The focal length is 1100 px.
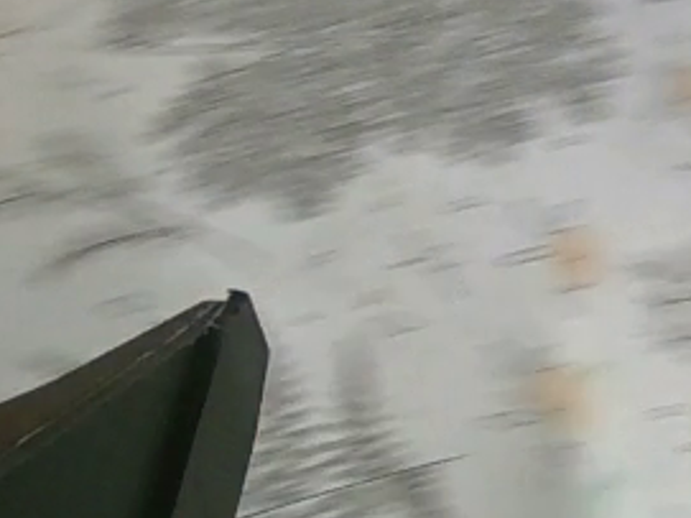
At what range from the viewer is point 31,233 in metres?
0.270

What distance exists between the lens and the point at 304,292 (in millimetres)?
267

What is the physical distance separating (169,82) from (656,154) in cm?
12.5

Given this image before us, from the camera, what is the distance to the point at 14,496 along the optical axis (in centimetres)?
9.5

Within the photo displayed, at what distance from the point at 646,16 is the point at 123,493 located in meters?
0.228

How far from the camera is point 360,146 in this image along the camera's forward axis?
0.280 m

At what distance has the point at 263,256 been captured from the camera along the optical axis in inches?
10.62

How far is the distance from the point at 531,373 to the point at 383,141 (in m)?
0.069

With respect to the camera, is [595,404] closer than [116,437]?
No

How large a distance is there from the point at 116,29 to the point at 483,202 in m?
0.101

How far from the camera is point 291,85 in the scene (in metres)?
0.284

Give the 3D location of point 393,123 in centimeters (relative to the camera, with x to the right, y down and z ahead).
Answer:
(1.3, -3.5, 28.2)

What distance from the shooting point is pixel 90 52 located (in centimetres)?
28.6

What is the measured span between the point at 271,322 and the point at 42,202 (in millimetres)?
59

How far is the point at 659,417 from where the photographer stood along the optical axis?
0.259 metres

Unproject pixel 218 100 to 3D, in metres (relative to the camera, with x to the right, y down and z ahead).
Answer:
(-0.030, -0.040, 0.282)

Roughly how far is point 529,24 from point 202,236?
103 millimetres

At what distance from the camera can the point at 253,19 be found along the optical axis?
29.0 centimetres

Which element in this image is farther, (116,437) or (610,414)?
(610,414)

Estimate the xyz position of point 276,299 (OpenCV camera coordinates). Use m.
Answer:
(-0.014, 0.009, 0.266)
